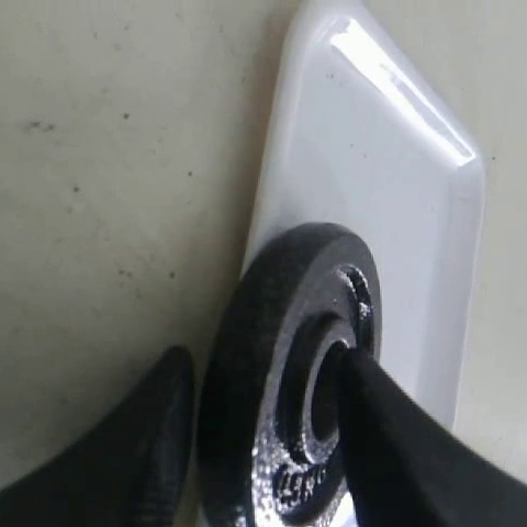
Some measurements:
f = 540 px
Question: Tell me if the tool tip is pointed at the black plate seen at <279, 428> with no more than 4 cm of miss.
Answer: Yes.

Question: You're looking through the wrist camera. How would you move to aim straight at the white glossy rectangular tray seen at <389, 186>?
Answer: 4.9 cm to the right, 1.4 cm up.

